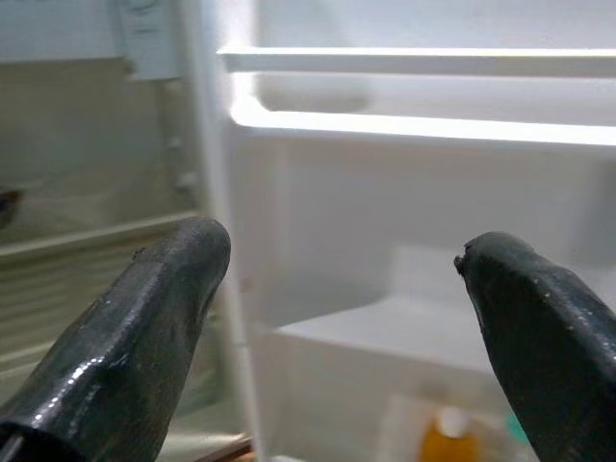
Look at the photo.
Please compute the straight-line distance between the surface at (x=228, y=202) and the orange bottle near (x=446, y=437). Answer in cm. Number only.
37.1

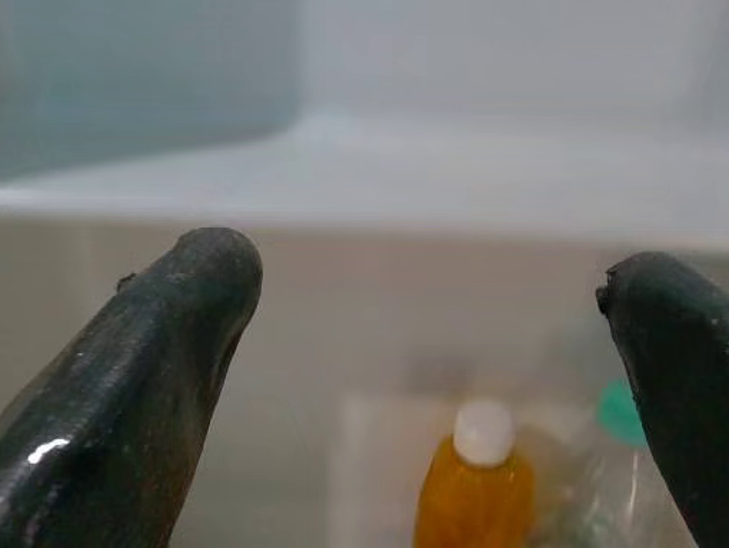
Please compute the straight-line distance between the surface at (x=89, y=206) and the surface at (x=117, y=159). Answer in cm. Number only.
2.2

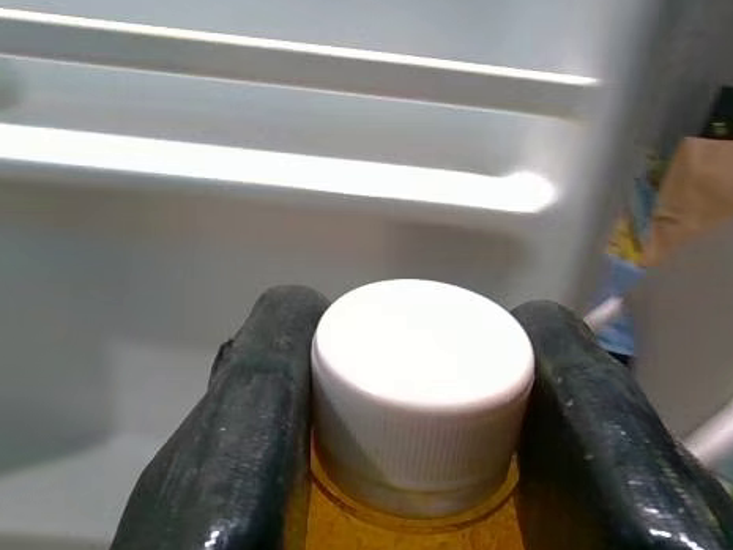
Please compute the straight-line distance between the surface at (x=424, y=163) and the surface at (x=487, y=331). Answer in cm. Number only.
16.6

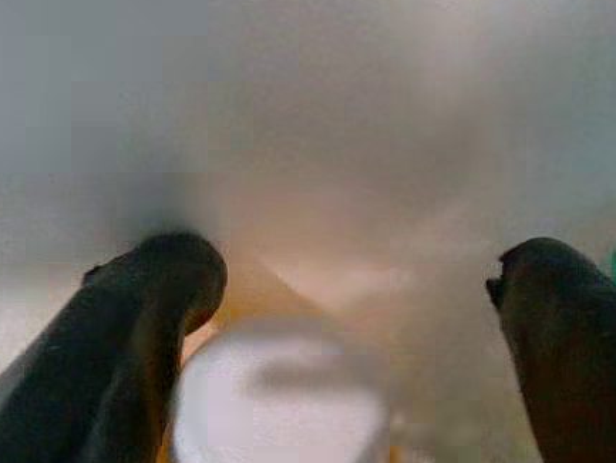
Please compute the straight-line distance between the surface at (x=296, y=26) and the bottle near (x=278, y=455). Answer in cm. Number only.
5.7

